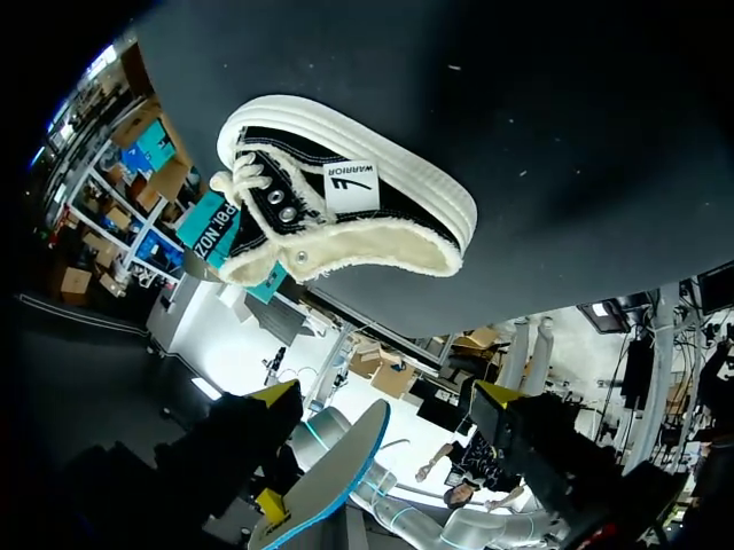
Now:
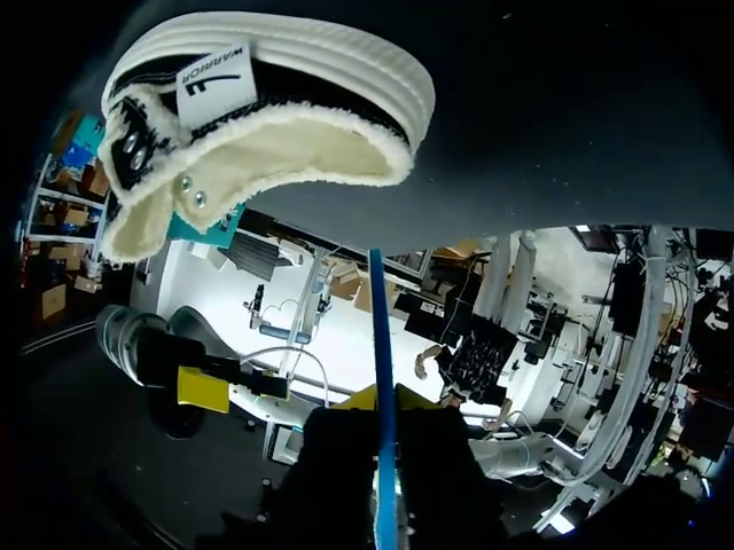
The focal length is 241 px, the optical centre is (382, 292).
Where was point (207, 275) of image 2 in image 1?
[229, 324]
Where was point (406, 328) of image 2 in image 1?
[418, 413]
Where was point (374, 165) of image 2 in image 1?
[436, 263]
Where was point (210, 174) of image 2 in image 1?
[315, 241]
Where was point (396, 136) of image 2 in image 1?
[454, 248]
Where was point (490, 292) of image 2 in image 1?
[507, 382]
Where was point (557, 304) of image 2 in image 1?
[573, 392]
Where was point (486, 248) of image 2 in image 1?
[505, 338]
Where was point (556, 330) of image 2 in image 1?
[571, 418]
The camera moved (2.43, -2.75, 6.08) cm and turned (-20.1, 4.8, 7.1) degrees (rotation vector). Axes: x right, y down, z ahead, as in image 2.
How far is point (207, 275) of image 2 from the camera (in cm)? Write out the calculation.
In image 1: (229, 324)
Lens distortion: too large to triangulate
Depth ≈ 278.0 cm
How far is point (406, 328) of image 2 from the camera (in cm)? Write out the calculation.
In image 1: (418, 413)
Lens distortion: too large to triangulate
Depth ≈ 318.1 cm
